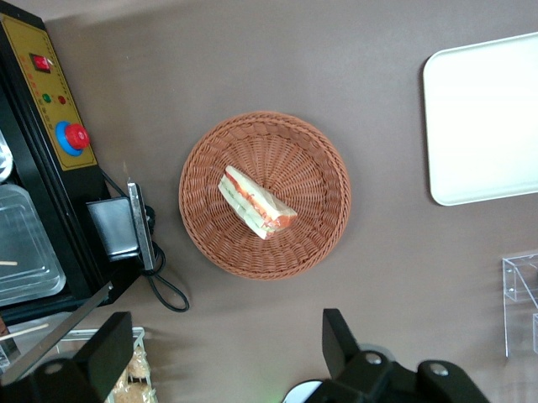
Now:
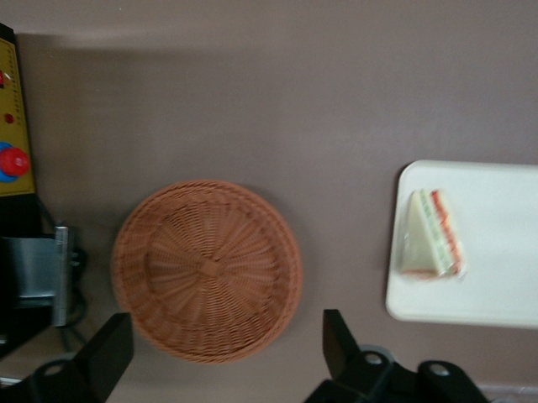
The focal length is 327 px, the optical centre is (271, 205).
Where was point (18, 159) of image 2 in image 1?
[80, 133]
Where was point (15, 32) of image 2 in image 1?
[43, 20]
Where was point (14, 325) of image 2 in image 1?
[116, 274]
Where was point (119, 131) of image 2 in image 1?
[156, 90]
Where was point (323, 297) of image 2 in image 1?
[371, 201]
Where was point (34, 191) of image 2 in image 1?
[97, 163]
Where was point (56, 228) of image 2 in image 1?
[127, 186]
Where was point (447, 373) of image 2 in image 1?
on the gripper
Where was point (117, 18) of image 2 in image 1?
out of view
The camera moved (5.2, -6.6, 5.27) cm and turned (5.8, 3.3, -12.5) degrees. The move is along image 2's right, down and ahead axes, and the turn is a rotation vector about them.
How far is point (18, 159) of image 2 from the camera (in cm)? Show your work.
Match in image 1: (80, 133)
Lens distortion: small
Without the rotation = (80, 133) rotated by (-5.8, -3.3, 12.5) degrees = (76, 123)
Shift in x = 76 - 18 = 58 px
Pixels from centre = 76 - 271 = -195 px
Depth = (focal length * move right - pixels from centre * move ahead) / shift = (327 * 5.2 - (-195) * 5.27) / 58 = (1700.4 - (-1027.65)) / 58 = 2728.05 / 58 = 47.0 cm
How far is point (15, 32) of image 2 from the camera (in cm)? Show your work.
Match in image 1: (43, 20)
Lens distortion: small
Without the rotation = (43, 20) rotated by (-5.8, -3.3, 12.5) degrees = (70, 10)
Shift in x = 70 - 15 = 55 px
Pixels from centre = 70 - 271 = -201 px
Depth = (focal length * move right - pixels from centre * move ahead) / shift = (327 * 5.2 - (-201) * 5.27) / 55 = (1700.4 - (-1059.27)) / 55 = 2759.67 / 55 = 50.2 cm
